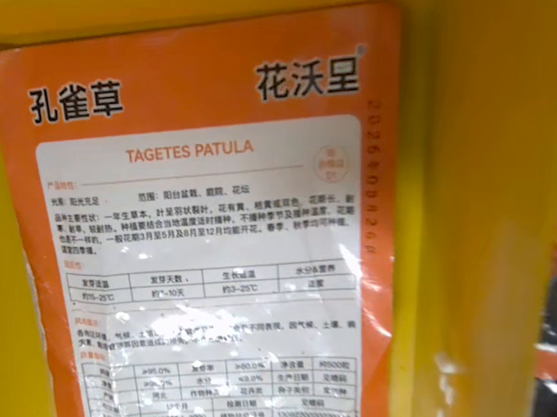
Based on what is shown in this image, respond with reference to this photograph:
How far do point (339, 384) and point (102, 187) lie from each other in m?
0.10

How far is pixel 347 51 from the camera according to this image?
5.29 inches

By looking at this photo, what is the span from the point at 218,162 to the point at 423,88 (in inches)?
2.28

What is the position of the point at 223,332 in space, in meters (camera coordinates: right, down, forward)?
(-0.018, 0.038, 0.153)

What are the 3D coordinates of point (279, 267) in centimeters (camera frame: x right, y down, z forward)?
(0.0, 1.7, 14.7)

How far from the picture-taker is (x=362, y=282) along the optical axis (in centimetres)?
14.9

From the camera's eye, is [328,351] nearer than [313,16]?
No

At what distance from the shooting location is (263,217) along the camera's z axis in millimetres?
143

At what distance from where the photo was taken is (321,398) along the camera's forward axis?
0.16m

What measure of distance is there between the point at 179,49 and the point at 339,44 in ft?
0.14

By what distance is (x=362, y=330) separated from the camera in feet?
0.50

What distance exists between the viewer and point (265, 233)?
144 millimetres

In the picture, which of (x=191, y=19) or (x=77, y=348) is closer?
(x=191, y=19)

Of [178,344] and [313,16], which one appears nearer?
[313,16]

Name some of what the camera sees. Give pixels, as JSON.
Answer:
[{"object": "open drawer", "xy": [475, 197]}]

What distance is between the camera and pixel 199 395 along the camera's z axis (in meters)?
0.16

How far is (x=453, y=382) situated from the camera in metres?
0.12

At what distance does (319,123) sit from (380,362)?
0.07 metres
